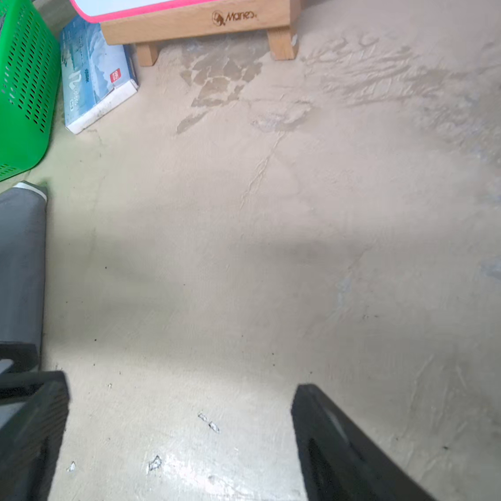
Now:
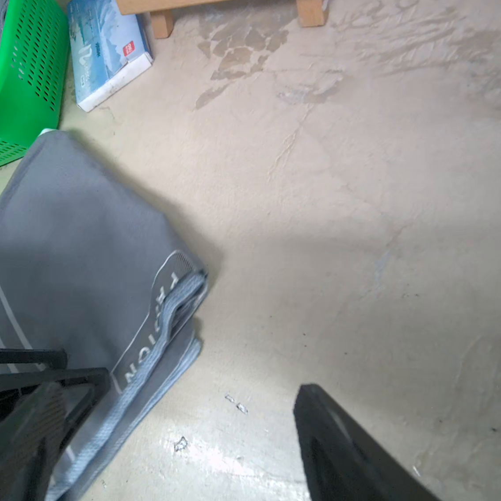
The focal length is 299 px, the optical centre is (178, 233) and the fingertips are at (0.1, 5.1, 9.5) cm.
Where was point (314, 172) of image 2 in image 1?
[284, 196]
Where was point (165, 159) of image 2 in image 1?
[147, 181]
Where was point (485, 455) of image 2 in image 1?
[438, 472]
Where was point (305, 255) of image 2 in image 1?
[275, 276]
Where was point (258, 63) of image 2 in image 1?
[234, 92]
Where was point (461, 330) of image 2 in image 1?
[416, 350]
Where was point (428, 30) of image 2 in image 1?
[386, 67]
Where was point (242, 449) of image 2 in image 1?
[213, 468]
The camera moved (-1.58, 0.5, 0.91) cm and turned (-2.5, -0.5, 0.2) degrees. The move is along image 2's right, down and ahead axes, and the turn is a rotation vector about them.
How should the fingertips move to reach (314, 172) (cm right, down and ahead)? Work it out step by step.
In image 1: (284, 196)
Lens distortion: small
With the camera's turn undone = (284, 196) rotated by (2.5, 0.5, -0.2) degrees = (287, 182)
Disparity in x = 287 − 314 = -27 px
Pixels from centre = 287 − 178 = 109 px
Depth = (focal length × move right − pixels from centre × move ahead) / disparity = (299 × (-1.58) − 109 × 0.91) / (-27) = (-472.42 − 99.19) / (-27) = -571.61 / (-27) = 21.2 cm
Right of the camera ≈ 9.6 cm
Down from the camera ≈ -4.1 cm
From the fingertips = (right, down, depth) − fingertips = (9.6, -4.1, 21.2) − (0.1, 5.1, 9.5) = (9.5, -9.2, 11.7) cm
Between the fingers? no
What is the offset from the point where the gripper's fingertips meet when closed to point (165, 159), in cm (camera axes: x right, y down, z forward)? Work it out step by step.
In image 1: (147, 181)
Lens distortion: small
With the camera's turn undone = (147, 181) rotated by (2.5, 0.5, -0.2) degrees = (149, 168)
Disparity in x = 149 − 165 = -16 px
Pixels from centre = 149 − 178 = -29 px
Depth = (focal length × move right − pixels from centre × move ahead) / disparity = (299 × (-1.58) − (-29) × 0.91) / (-16) = (-472.42 − (-26.39)) / (-16) = -446.03 / (-16) = 27.9 cm
Right of the camera ≈ -1.2 cm
Down from the camera ≈ -6.5 cm
From the fingertips = (right, down, depth) − fingertips = (-1.2, -6.5, 27.9) − (0.1, 5.1, 9.5) = (-1.3, -11.6, 18.4) cm
Between the fingers? no
